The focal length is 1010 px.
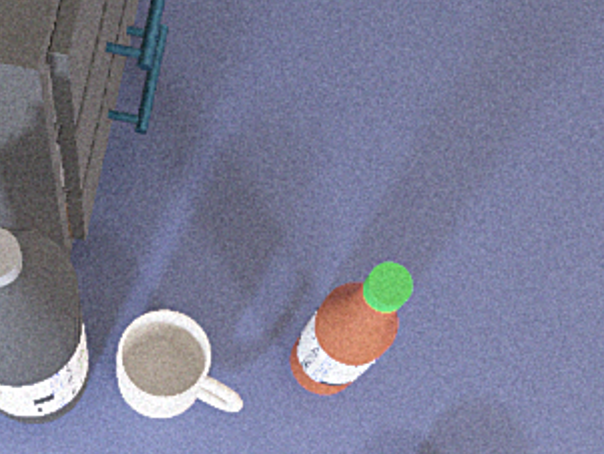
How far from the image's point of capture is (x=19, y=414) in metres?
0.78

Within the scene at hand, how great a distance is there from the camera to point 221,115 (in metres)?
0.95

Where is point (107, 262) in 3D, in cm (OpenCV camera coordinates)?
(-17.0, 3.1, 88.1)

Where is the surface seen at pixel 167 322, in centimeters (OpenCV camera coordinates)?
(-10.9, 7.8, 81.8)

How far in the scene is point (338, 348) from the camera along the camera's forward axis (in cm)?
74.3

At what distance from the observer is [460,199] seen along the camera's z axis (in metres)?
0.96

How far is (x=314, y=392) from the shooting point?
34.32 inches

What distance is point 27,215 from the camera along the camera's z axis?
0.77 meters

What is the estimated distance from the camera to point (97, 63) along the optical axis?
72.2 cm

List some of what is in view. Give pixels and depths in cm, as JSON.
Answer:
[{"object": "bottle", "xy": [17, 322], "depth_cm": 58.8}, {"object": "mug", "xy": [169, 366], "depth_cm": 85.5}]

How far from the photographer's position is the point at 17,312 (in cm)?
58.4
